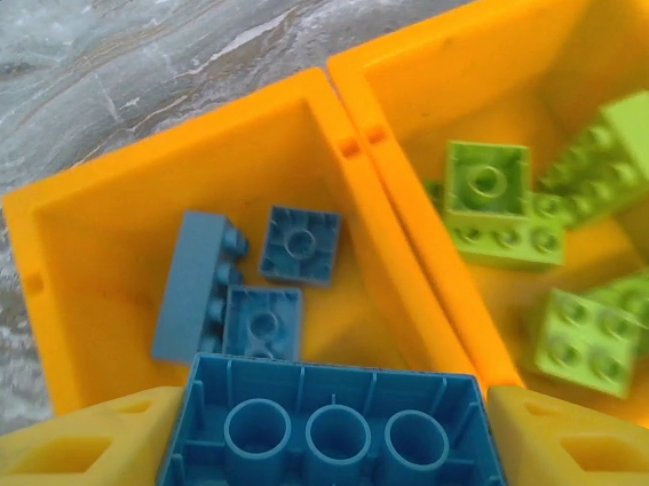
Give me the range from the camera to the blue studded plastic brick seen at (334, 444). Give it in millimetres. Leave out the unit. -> 86
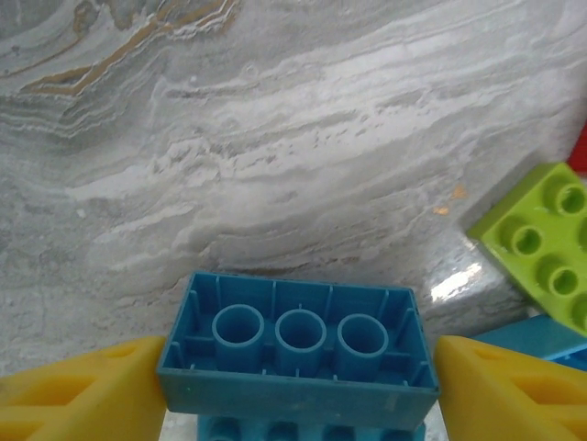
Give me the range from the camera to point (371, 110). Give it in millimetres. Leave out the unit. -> 106
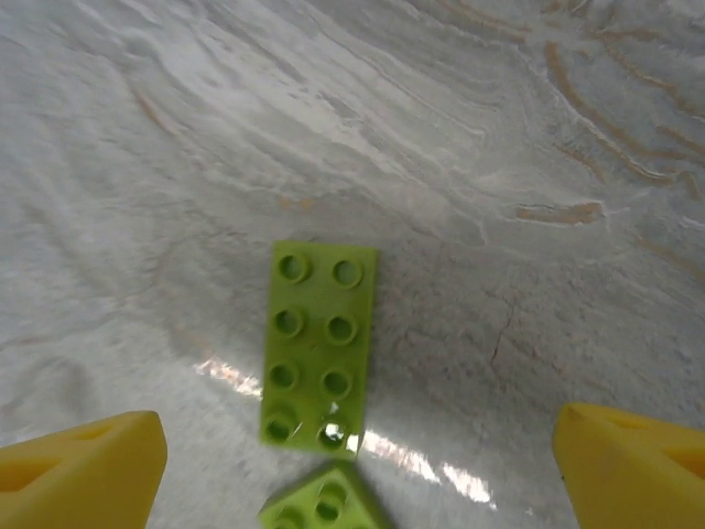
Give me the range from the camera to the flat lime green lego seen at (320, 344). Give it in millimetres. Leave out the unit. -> 129
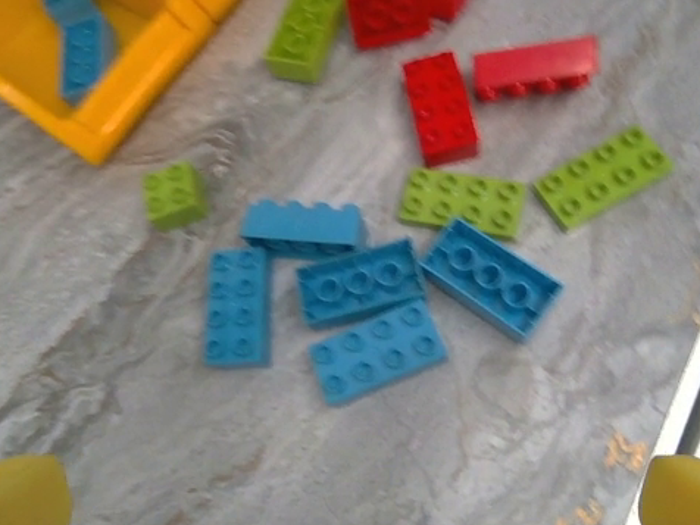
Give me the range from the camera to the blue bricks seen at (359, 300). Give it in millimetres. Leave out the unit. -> 301
